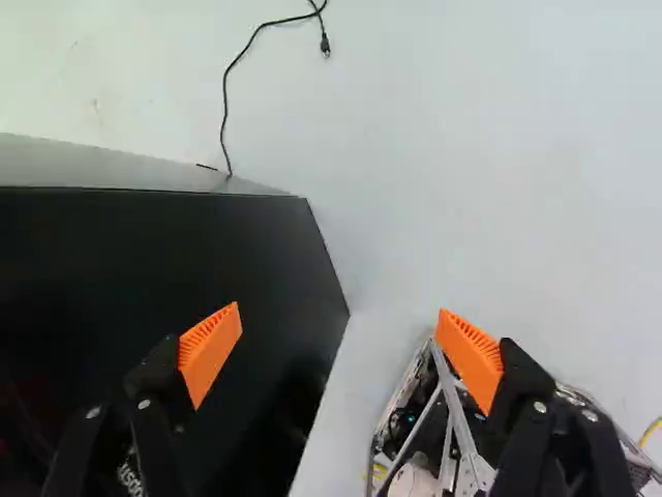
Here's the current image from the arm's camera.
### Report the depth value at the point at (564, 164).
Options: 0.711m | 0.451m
0.711m

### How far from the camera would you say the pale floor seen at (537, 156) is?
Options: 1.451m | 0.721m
0.721m

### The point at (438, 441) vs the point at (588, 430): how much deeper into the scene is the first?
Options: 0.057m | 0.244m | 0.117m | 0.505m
0.505m

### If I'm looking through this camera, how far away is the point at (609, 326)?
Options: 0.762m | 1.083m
0.762m

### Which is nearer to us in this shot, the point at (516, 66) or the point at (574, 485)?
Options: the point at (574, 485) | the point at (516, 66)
the point at (574, 485)

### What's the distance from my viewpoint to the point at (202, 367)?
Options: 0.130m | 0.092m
0.130m

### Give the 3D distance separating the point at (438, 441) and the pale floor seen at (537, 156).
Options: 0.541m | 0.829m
0.829m

